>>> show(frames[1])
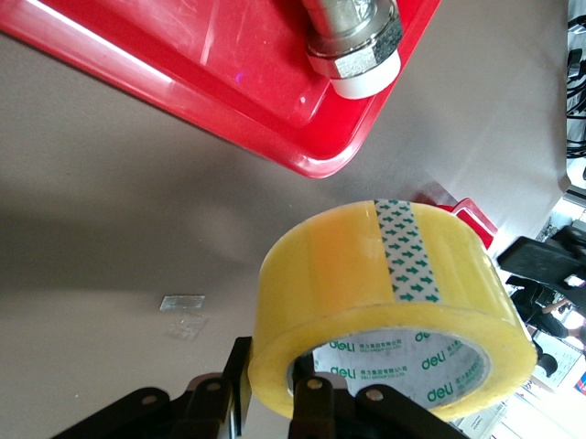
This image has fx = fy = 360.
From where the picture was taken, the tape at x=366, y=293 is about 11.1cm away.
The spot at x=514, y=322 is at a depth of 11.3cm.
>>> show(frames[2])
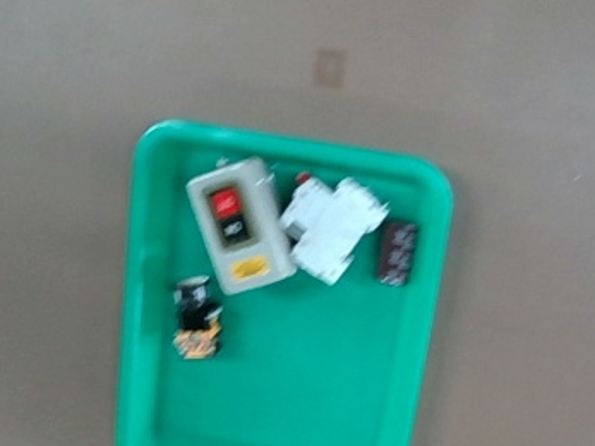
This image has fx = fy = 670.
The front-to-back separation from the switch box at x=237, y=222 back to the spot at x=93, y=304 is 9.7cm.
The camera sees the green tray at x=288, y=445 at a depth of 59.8cm.
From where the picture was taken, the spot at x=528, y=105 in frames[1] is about 48.9cm away.
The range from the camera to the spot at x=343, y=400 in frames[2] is 57.9cm.
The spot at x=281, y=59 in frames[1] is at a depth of 19.6cm.
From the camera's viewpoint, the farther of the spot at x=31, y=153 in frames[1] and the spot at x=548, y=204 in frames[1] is the spot at x=548, y=204 in frames[1].
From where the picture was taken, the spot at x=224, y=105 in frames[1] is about 15.7cm away.
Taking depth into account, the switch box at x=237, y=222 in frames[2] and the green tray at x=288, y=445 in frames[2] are 22.0cm apart.
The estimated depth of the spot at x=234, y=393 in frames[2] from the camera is 60.3cm.
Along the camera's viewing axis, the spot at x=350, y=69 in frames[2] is 54.2cm out.
